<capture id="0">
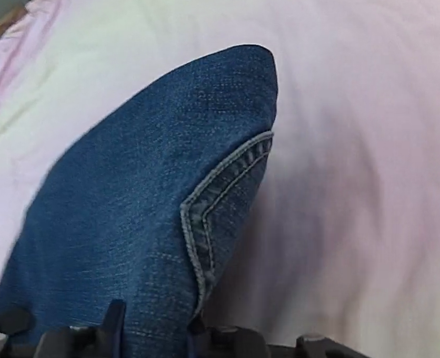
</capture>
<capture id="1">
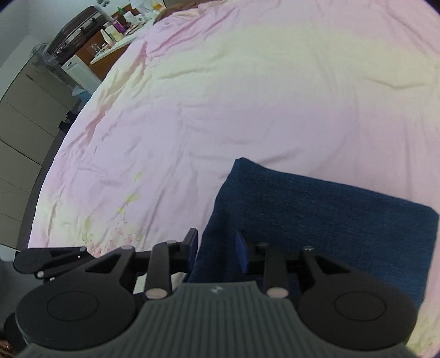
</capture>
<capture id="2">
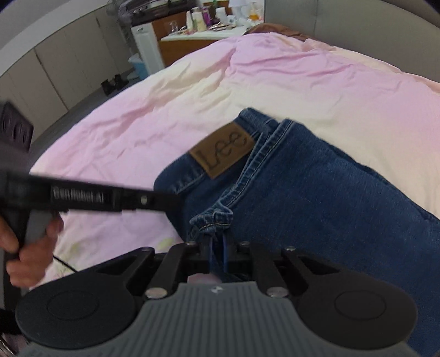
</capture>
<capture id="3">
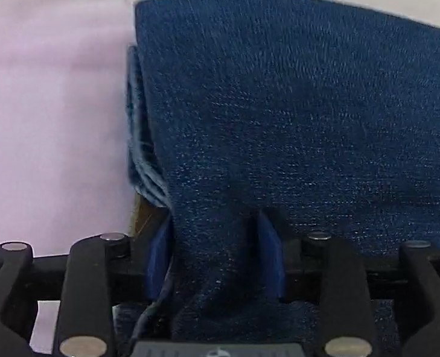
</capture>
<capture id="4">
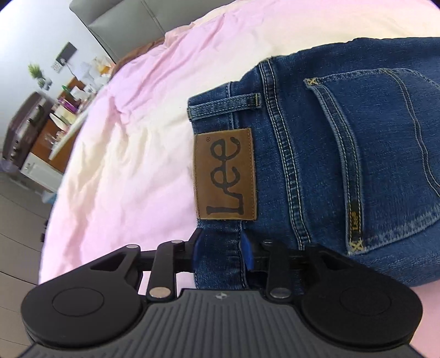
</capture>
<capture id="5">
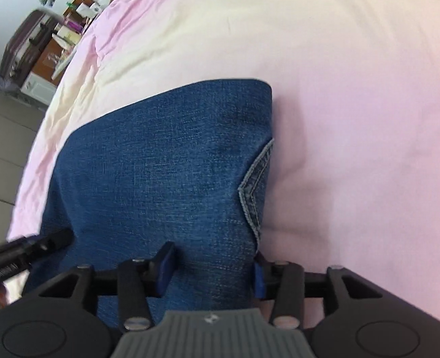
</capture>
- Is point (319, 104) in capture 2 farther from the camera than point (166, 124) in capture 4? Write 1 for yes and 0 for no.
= 1
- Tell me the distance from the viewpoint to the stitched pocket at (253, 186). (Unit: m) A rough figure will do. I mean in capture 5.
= 0.13
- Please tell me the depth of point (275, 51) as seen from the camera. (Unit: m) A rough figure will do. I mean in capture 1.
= 0.35
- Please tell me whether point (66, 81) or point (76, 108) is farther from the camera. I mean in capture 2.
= point (76, 108)
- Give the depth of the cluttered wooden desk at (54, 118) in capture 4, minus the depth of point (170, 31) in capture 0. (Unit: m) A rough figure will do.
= 0.40
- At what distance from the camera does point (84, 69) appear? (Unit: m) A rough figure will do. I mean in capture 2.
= 1.74
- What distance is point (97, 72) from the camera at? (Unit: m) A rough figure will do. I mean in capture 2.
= 1.87
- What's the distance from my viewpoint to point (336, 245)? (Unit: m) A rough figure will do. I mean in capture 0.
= 0.21
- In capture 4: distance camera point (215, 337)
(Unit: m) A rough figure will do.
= 0.04
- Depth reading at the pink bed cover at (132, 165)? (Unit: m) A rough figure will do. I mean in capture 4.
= 0.25
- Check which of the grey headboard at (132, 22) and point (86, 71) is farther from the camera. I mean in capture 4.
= point (86, 71)
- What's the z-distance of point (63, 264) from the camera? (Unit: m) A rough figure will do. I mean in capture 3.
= 0.10
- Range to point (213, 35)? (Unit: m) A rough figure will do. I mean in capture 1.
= 0.46
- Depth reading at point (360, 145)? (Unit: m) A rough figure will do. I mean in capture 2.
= 0.23
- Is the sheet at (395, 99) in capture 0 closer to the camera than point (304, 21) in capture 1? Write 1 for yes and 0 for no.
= 1
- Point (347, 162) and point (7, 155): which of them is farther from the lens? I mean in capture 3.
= point (7, 155)
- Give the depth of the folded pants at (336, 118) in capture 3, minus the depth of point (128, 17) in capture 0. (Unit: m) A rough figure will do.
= -0.32
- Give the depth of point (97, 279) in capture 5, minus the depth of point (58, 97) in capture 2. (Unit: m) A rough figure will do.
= -1.62
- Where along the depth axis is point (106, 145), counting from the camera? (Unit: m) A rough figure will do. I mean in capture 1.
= 0.45
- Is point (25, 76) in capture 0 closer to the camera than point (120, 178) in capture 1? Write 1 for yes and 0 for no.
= 0
